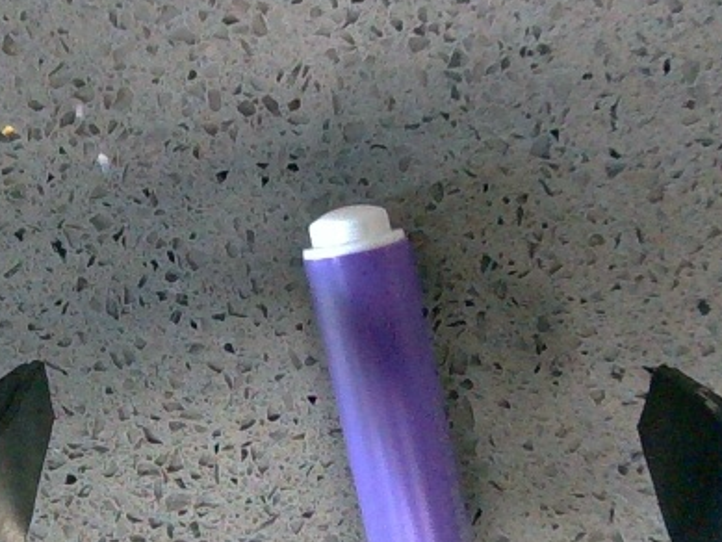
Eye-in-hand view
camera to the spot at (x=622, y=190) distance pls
Estimated at 121 mm.

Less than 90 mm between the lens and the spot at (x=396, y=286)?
No.

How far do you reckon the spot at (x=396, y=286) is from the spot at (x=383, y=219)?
Looks like 10 mm.

